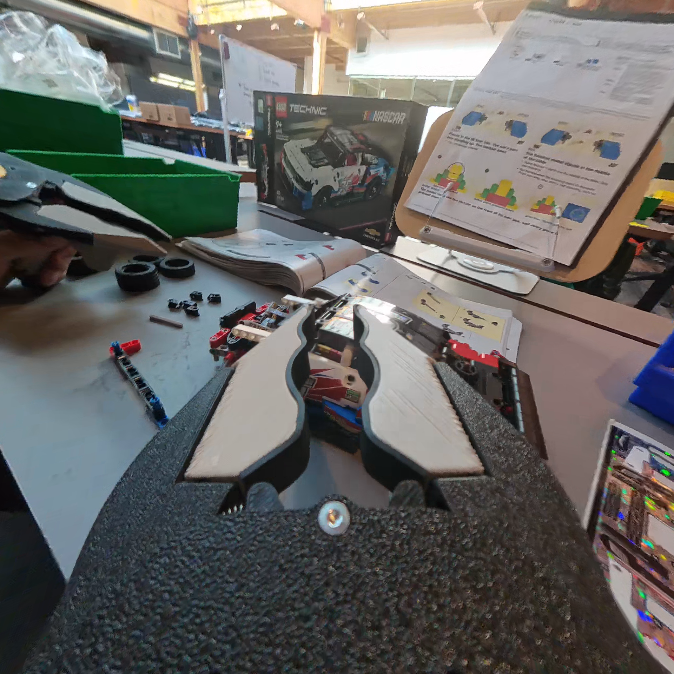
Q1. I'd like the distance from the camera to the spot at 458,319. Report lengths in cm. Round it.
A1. 39 cm

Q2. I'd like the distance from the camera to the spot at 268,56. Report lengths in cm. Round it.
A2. 275 cm

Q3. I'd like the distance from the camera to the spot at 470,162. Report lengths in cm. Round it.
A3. 49 cm

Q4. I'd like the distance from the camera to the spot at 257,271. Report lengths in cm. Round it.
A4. 39 cm

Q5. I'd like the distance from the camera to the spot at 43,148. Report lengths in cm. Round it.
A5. 56 cm

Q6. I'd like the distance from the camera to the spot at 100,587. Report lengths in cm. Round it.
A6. 5 cm

